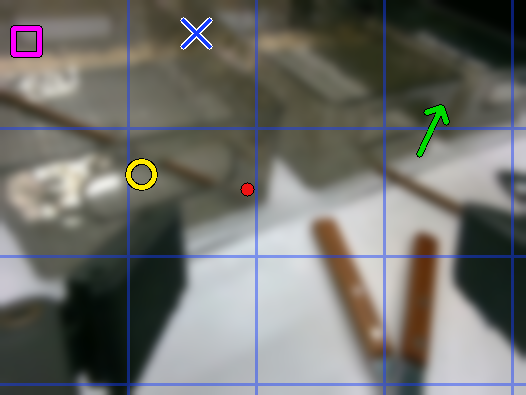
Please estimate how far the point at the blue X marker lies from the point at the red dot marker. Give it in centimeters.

14.2

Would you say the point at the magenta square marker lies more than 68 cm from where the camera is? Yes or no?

No

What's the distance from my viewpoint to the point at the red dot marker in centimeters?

24.4

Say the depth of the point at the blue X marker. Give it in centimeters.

29.2

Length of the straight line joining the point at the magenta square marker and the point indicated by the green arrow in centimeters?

38.7

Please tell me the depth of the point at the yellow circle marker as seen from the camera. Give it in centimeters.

27.4

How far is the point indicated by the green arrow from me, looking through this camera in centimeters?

29.8

